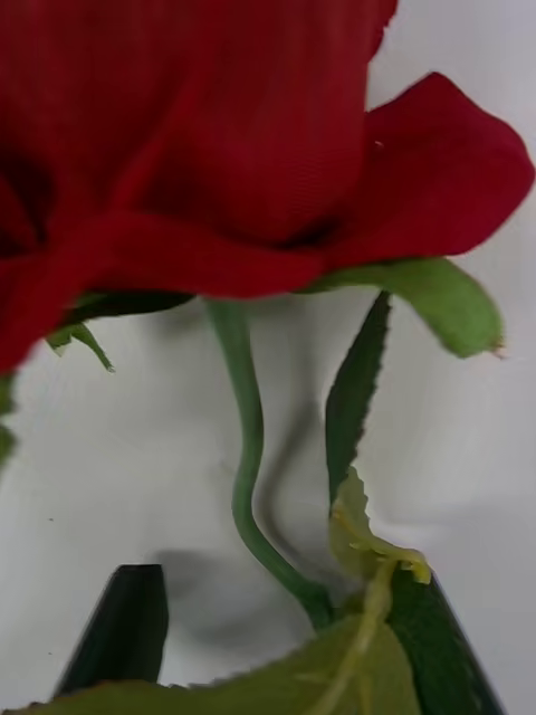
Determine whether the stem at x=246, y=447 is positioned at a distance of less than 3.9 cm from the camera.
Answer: no
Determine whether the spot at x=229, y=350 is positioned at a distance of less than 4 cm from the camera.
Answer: no
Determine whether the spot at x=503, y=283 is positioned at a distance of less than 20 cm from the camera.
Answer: yes
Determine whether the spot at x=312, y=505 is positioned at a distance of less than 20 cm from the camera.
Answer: yes
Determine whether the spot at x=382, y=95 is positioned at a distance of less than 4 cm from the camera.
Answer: no
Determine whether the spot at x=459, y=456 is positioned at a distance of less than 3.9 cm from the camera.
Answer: no
